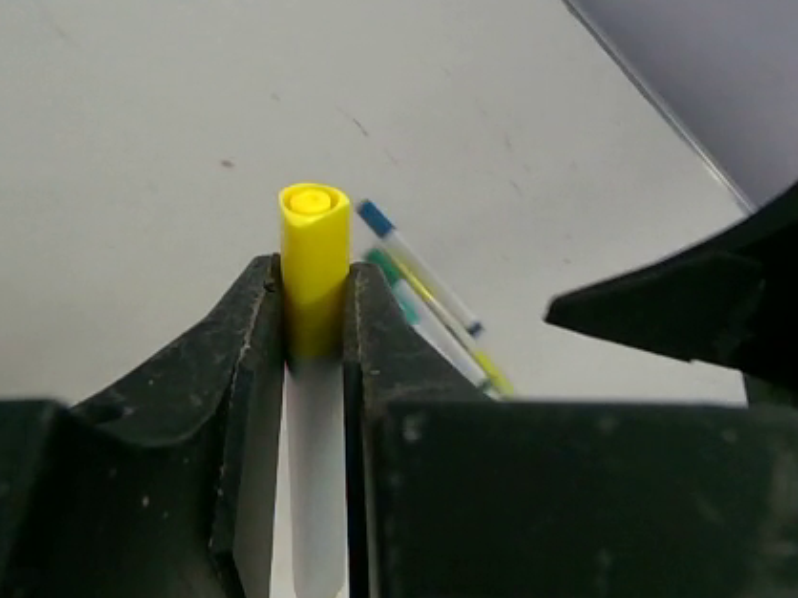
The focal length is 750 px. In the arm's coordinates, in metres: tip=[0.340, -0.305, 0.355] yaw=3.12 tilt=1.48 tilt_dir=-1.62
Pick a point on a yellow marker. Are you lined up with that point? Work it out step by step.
Yellow marker: at (314, 235)
Going straight down, the gripper lands at: (319, 278)
Gap right in the image ≈ -0.007 m
Gap up in the image ≈ -0.006 m (measured parallel to the ground, though from here the point appears above the landing spot)
Image right, in the arm's axes = (cos(yaw), sin(yaw)) = (cos(3.12), sin(3.12)) = (-1.000, 0.022)
Image up, in the arm's axes = (-sin(yaw), cos(yaw)) = (-0.022, -1.000)
Move = gap right * image right + gap up * image up = -0.007 * (-1.000, 0.022) + (-0.006) * (-0.022, -1.000) = (0.007, 0.006) m
New position = tip + move = (0.340, -0.305) + (0.007, 0.006) = (0.347, -0.299) m
Length of the move = sqrt(0.007^2 + 0.006^2) = 0.009 m
Lined up (within 0.02 m)? 0.009 < 0.02, so yes
